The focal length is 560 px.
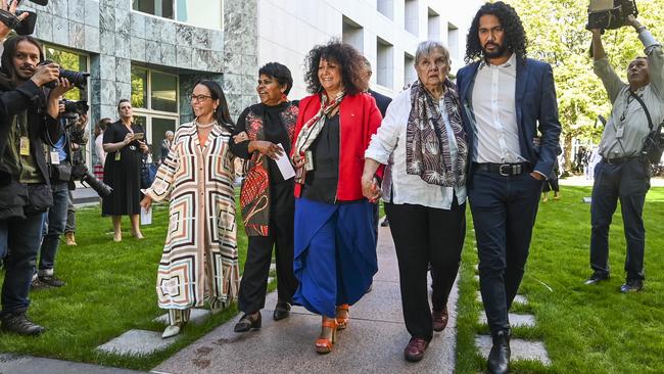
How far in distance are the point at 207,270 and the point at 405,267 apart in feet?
4.96

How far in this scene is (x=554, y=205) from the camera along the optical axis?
13844 mm

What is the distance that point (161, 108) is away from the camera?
19.6 m

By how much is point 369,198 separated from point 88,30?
1491cm

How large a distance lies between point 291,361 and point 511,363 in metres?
1.32

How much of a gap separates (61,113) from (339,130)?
2103mm

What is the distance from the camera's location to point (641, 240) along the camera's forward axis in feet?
17.1

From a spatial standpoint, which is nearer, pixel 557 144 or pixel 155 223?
pixel 557 144

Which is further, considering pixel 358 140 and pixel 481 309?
pixel 481 309

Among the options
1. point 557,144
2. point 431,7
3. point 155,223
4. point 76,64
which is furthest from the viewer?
point 431,7

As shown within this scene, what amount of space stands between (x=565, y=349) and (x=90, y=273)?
455cm

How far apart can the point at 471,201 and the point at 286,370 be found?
4.95 feet

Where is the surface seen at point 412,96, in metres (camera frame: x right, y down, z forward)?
(0.51, -0.57, 3.53)

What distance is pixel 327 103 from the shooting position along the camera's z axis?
3836 mm

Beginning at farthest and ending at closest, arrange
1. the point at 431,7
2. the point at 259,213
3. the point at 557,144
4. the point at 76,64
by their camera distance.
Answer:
the point at 431,7, the point at 76,64, the point at 259,213, the point at 557,144

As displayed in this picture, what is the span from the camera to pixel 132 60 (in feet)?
56.8

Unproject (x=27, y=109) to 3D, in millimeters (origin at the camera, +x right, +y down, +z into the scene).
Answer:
(-2009, -508, 3684)

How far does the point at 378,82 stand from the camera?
3291 centimetres

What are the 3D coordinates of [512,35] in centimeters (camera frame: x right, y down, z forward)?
(111, -93, 343)

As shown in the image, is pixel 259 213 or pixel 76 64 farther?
pixel 76 64

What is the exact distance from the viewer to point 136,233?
8.11 metres

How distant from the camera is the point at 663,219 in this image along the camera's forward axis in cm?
1162

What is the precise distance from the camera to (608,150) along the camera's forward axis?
5277 millimetres
